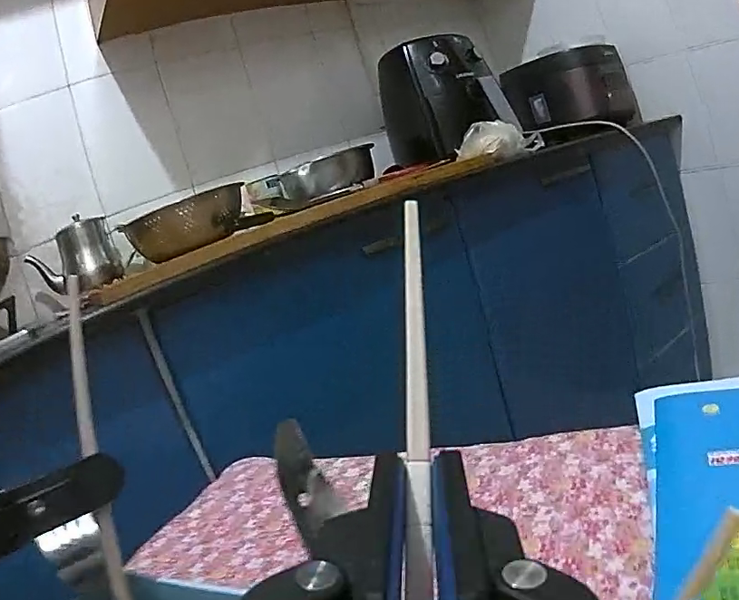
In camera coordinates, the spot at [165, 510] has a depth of 59.9 centimetres.
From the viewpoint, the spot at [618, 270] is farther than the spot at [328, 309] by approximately 33.7 centimetres.
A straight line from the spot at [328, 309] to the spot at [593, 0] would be 114.7 centimetres long.
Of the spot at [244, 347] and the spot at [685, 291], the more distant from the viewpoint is the spot at [685, 291].
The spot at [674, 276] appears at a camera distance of 117.3 centimetres.
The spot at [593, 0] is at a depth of 123.0 centimetres.
